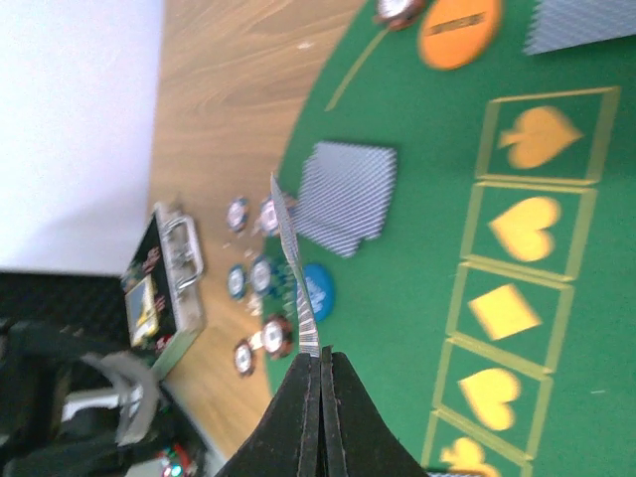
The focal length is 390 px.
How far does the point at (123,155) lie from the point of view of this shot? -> around 71.9 centimeters
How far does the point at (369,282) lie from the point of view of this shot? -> around 27.6 centimeters
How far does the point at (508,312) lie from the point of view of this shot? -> around 20.0 centimeters
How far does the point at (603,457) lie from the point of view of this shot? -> around 16.6 centimeters
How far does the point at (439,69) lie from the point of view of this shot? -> around 23.7 centimeters
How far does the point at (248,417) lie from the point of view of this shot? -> around 40.1 centimeters
